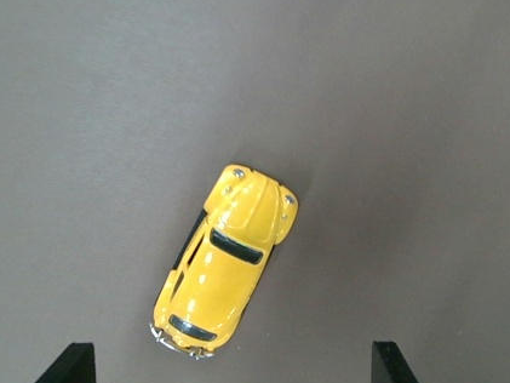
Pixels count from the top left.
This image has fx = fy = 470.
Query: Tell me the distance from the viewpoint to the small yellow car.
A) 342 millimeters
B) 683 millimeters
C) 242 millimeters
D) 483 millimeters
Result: C
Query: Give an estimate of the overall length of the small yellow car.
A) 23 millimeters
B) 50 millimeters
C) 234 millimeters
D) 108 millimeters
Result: D
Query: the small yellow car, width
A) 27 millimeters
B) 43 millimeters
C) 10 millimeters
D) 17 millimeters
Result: B
